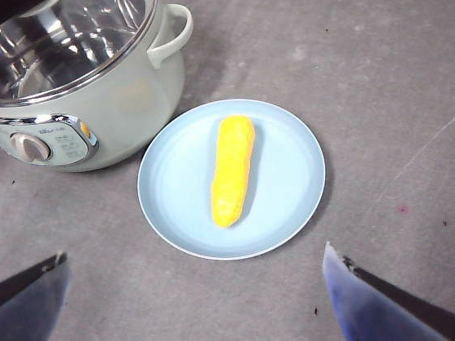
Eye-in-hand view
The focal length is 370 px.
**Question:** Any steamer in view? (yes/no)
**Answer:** Yes.

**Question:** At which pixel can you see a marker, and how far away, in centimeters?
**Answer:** I can't answer that: there isn't a marker in the photo.

